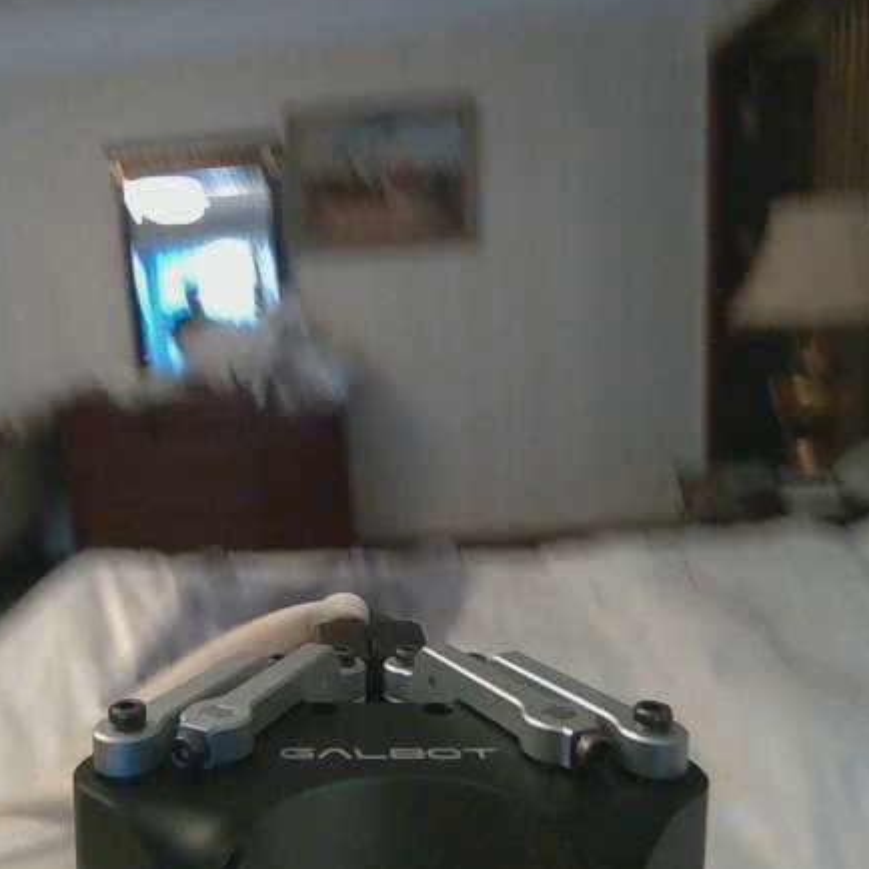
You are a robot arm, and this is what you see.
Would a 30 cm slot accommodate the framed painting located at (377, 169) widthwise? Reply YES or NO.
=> NO.
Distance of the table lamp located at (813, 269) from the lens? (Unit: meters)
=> Around 2.015 m.
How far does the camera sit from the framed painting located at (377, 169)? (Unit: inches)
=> Around 133.0 in.
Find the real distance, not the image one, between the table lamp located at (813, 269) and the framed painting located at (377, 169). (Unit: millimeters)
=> Around 1870 mm.
